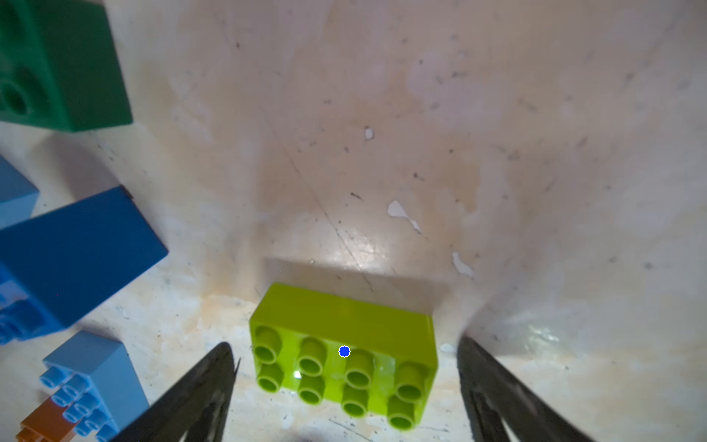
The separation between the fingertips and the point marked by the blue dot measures 1.4 cm.
